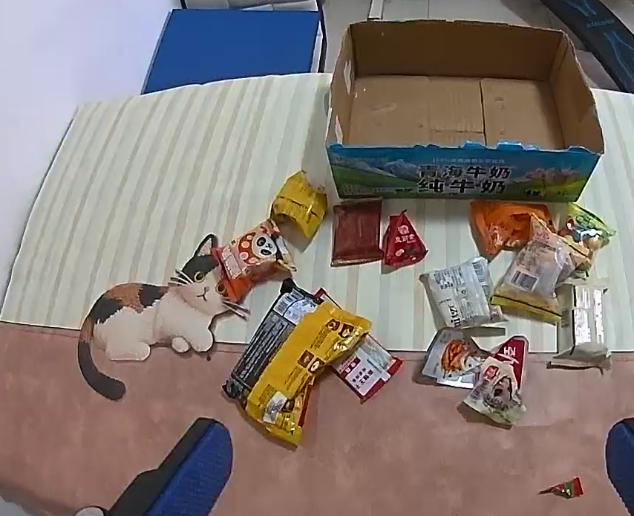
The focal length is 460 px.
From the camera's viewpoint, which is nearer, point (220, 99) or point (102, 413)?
point (102, 413)

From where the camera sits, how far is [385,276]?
21.14 inches

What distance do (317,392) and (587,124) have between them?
0.47 metres

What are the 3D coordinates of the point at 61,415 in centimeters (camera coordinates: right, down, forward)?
(-36.6, 20.3, 53.4)

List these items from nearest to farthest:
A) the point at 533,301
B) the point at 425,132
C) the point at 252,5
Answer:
the point at 533,301
the point at 425,132
the point at 252,5

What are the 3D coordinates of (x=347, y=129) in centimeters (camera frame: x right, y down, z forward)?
(3.9, -17.9, 62.0)

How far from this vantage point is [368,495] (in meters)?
0.43

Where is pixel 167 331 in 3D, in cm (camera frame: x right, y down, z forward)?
(-19.5, 9.0, 55.9)

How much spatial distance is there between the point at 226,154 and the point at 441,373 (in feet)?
1.46

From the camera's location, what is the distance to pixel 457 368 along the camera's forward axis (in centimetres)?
46.4

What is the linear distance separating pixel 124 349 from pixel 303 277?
0.26 meters

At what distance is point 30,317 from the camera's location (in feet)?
2.02

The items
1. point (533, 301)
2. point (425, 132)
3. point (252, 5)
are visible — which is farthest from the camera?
point (252, 5)

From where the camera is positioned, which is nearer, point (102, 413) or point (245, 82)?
point (102, 413)

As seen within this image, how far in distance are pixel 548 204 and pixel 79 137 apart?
32.35 inches

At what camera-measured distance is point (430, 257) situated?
1.763 ft

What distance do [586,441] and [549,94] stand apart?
1.676 ft

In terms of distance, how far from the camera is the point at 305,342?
47.9 cm

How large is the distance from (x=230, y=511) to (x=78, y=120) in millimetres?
763

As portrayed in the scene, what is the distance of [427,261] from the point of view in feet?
1.76

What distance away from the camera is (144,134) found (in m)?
0.74

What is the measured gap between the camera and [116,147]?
73.7 cm

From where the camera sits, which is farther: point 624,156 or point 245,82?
point 245,82
